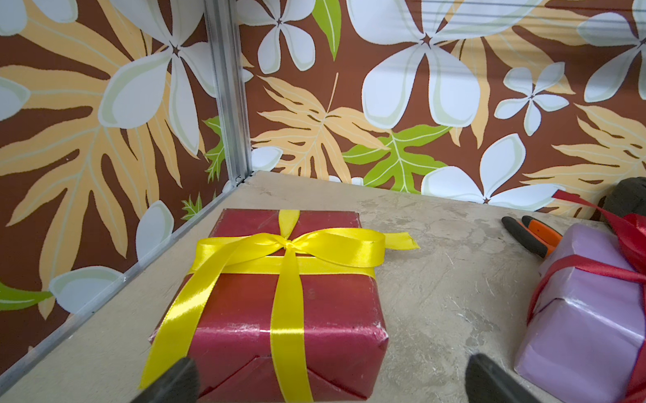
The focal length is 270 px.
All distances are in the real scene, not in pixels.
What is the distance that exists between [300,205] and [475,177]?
31.1 centimetres

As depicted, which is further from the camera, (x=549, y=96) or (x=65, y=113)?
(x=549, y=96)

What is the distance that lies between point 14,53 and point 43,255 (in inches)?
6.47

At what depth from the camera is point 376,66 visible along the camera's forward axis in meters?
0.445

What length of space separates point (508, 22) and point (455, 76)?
0.084m

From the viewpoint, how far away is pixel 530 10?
1.204 ft

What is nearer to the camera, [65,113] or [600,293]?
[600,293]

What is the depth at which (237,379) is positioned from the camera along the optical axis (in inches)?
6.65

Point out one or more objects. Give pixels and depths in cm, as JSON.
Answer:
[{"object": "dark red box", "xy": [335, 314], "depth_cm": 16.7}, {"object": "lilac box", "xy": [582, 338], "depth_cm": 17.2}, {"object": "yellow bow", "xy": [287, 245], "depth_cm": 21.2}]

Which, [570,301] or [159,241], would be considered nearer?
[570,301]

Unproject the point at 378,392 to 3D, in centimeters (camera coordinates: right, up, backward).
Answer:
(4.2, -13.6, -20.0)

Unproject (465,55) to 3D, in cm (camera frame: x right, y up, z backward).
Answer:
(21.1, 20.1, -40.8)

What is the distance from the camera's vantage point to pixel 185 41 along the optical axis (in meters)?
0.415

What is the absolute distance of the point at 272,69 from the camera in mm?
490

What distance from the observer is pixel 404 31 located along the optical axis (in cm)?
41.5

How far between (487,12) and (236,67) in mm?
389

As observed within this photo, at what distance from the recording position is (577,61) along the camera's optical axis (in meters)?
0.375

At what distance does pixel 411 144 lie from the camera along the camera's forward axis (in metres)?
0.483
